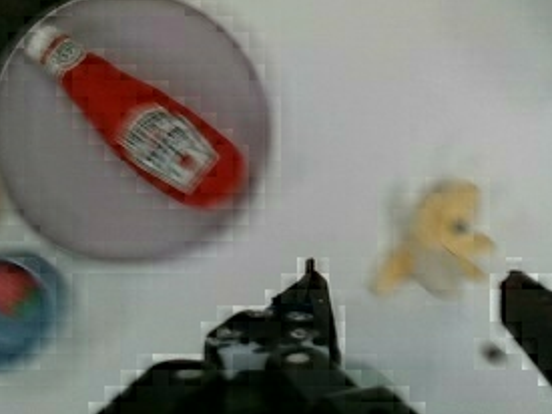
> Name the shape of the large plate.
Round, like a circle.
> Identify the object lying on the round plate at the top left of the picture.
It is a red ketchup bottle with a white cap.
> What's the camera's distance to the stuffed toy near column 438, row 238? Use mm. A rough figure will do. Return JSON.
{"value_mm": 564}
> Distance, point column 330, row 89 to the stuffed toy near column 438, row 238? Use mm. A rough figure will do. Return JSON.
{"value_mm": 169}
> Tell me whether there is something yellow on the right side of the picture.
Yes, there is.
